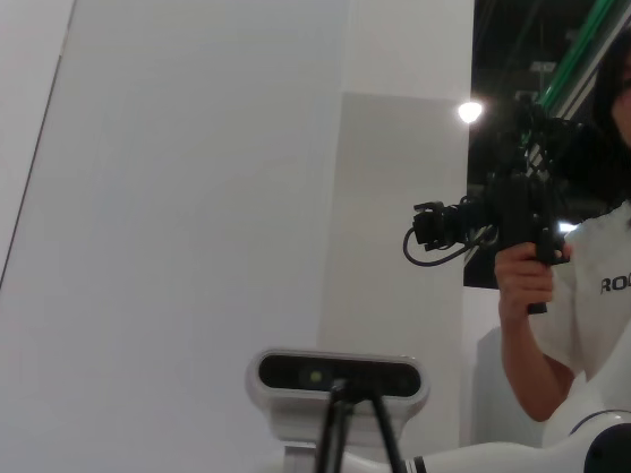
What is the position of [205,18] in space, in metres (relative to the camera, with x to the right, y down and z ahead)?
(-0.160, -0.319, 1.002)

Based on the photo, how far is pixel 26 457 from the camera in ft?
2.609

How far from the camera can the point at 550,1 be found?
4264 mm

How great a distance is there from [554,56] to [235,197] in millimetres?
4299

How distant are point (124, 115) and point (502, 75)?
4.457 m

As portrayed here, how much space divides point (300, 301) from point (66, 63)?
46.7 centimetres

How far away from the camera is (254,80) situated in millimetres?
979

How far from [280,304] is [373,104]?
135.2cm

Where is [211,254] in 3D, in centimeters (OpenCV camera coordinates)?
(-13.5, 2.3, 89.2)

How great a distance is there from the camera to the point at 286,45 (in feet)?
3.294

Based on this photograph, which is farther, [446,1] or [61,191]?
[446,1]

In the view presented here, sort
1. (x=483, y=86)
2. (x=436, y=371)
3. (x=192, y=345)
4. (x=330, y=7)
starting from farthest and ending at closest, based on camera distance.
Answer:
(x=483, y=86), (x=436, y=371), (x=330, y=7), (x=192, y=345)

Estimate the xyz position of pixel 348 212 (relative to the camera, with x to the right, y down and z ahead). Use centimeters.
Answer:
(9.6, -7.1, 201.4)

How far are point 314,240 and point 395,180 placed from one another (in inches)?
45.46

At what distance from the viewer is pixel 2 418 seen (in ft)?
2.647

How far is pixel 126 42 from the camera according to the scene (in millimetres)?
976

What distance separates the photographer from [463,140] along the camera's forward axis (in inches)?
80.36

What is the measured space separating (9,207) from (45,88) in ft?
0.583

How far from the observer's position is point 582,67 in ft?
12.964

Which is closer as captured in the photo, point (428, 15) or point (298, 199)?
point (298, 199)

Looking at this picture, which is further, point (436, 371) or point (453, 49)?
point (453, 49)

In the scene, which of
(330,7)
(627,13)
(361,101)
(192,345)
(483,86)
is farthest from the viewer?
(483,86)

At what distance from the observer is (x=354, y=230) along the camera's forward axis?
6.537 feet
